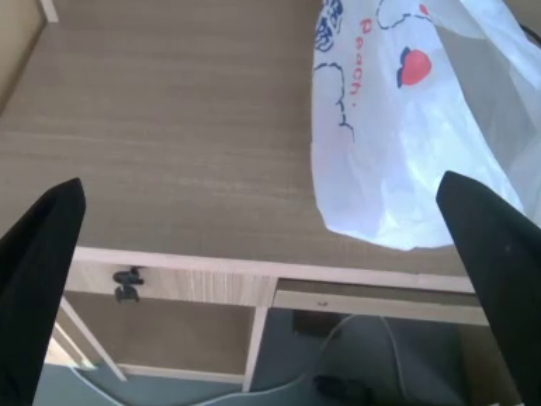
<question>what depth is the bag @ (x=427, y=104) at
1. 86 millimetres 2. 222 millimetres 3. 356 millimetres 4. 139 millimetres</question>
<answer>3</answer>
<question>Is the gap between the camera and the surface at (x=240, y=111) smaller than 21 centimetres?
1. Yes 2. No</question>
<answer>2</answer>
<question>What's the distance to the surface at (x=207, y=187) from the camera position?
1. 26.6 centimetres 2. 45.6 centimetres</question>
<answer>2</answer>
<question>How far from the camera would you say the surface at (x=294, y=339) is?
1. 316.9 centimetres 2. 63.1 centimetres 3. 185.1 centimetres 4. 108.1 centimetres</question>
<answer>4</answer>
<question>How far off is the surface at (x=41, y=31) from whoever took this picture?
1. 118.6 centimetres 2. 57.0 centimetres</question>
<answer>2</answer>
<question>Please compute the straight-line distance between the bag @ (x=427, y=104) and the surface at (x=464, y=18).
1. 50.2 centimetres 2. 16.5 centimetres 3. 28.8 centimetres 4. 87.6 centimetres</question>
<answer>2</answer>
